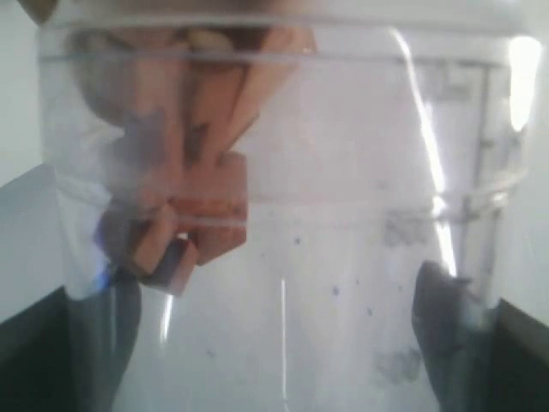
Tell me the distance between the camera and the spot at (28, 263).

47.2 centimetres

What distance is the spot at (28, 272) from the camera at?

47.0 centimetres

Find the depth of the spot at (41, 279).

47.1 centimetres

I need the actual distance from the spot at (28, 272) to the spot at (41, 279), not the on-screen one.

1.5 centimetres

